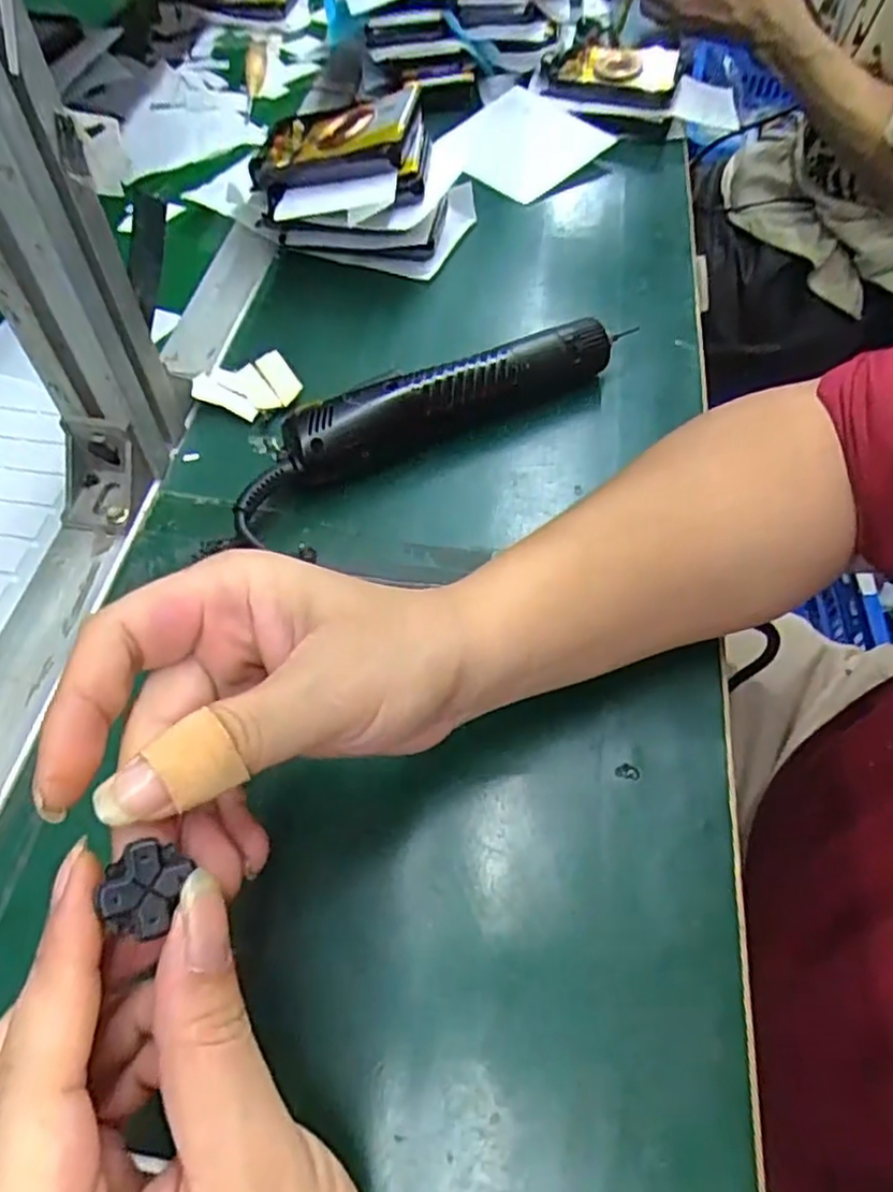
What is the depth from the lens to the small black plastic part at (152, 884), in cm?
17.6
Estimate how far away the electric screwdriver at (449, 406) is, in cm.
39.6
